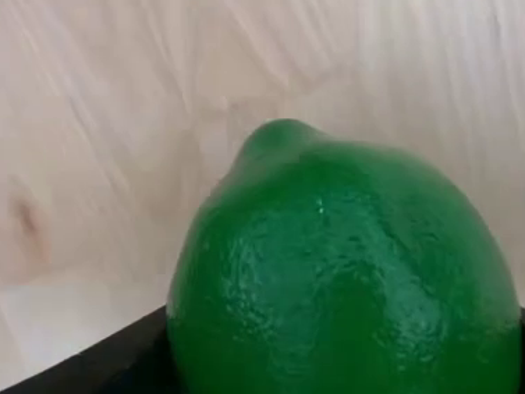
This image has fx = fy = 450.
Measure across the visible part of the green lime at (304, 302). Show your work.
Real size ≈ 6.5 cm
Edge pixels: (169, 302), (517, 302)
Size in the image = 517 - 169 = 348 px
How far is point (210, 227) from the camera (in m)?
0.08
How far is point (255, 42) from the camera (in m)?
0.12
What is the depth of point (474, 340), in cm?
7.4
